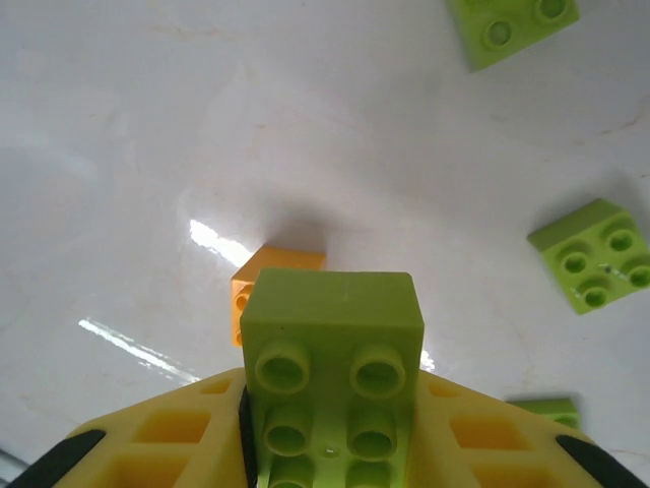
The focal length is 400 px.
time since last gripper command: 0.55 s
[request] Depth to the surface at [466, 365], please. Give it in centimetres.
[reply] ~19.2 cm
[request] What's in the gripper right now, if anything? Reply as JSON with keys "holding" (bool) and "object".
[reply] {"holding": true, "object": "green toy building brick"}
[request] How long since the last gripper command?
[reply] 0.55 s
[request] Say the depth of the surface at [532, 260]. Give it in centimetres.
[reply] ~17.0 cm
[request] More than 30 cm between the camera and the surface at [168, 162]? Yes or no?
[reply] No
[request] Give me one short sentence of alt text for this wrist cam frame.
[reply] A yellow gripper is over a pale, shiny surface with toy building bricks scattered on it.
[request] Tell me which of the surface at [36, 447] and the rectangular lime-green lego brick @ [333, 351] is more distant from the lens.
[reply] The surface at [36, 447]
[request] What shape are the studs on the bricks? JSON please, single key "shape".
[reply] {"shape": "round, hollow cylinders"}
